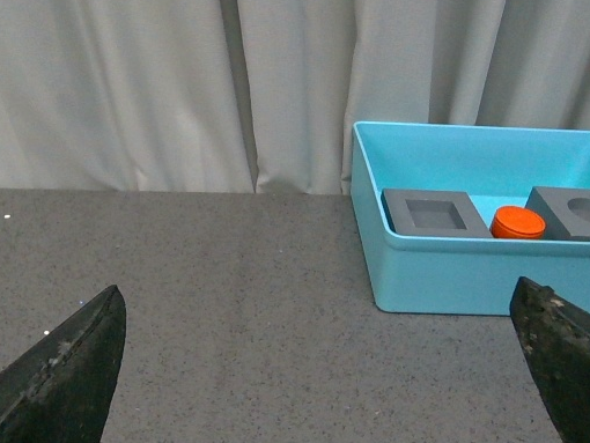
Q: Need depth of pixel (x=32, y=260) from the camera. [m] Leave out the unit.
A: 0.492
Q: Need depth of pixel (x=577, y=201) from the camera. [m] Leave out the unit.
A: 0.506
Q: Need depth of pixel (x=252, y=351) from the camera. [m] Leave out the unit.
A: 0.415
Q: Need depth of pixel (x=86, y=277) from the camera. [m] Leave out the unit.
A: 0.477
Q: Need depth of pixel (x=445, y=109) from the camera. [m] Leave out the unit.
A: 0.604
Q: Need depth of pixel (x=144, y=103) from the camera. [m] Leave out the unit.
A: 0.558
